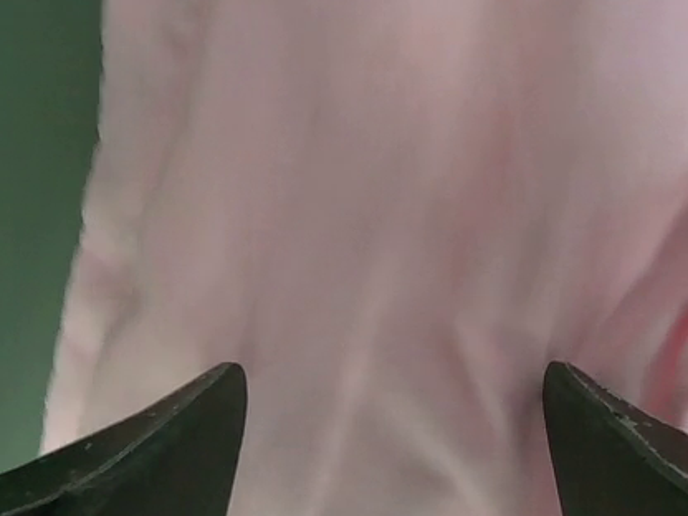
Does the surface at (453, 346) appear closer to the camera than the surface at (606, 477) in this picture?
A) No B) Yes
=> A
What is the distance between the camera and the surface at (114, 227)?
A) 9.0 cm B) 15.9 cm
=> B
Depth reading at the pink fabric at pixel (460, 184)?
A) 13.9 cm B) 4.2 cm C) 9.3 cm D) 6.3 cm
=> A
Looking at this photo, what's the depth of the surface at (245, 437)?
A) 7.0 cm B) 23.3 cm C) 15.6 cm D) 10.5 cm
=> C
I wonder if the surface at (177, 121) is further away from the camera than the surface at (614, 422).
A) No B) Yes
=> B
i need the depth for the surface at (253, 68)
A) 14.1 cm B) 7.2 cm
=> A
